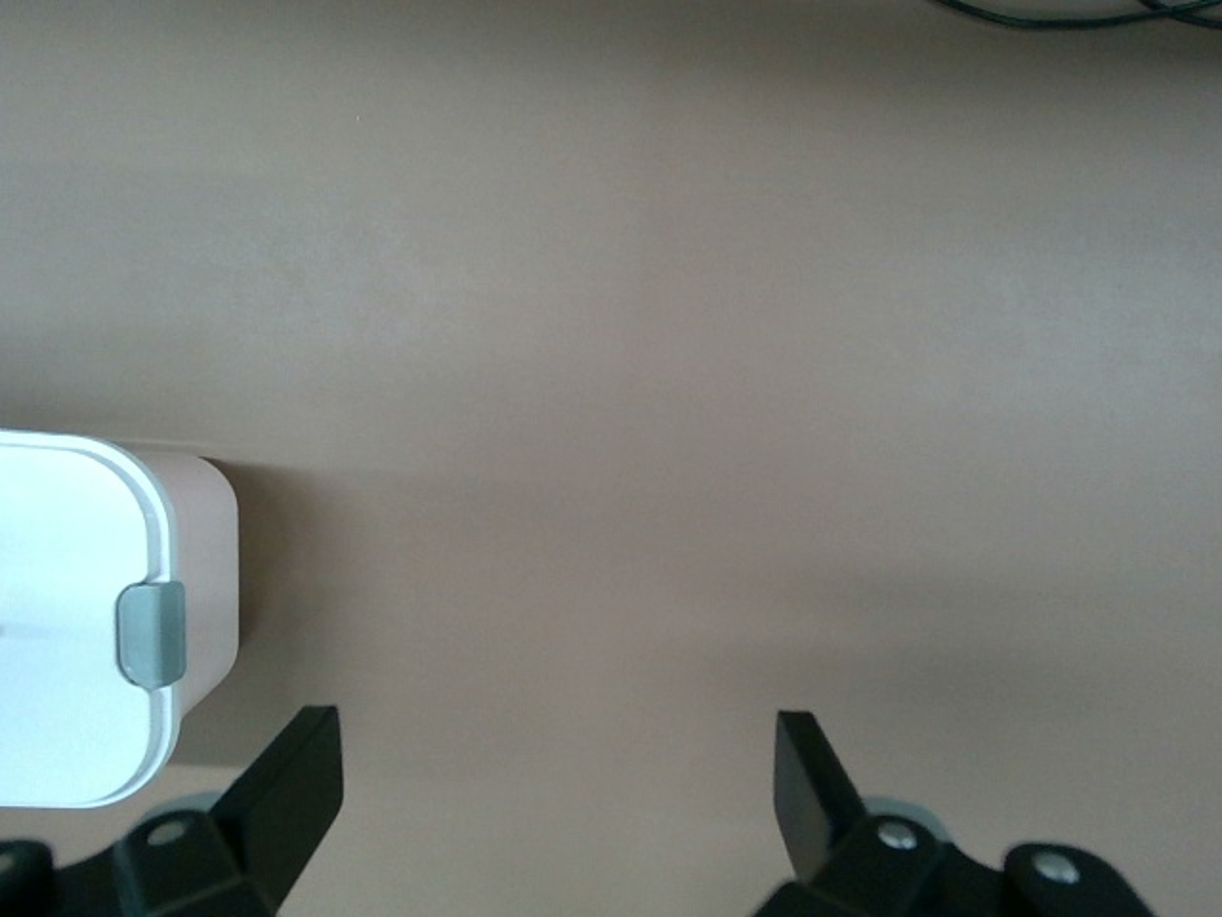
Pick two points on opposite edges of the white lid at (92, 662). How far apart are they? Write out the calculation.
True size ≈ 23.0 cm
Opposite edges: (92, 440), (92, 805)
Size in pixels = 805 - 440 = 365 px
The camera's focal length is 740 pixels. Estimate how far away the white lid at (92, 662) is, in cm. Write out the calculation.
Distance = focal length · true size / size in pixels = 740 · 23.0 / 365 = 46.6 cm
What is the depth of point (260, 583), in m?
0.600
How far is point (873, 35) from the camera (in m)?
0.559
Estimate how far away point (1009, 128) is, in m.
0.565
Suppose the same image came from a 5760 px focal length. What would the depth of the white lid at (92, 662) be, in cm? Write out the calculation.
Distance = focal length · true size / size in pixels = 5760 · 23.0 / 365 = 363.0 cm
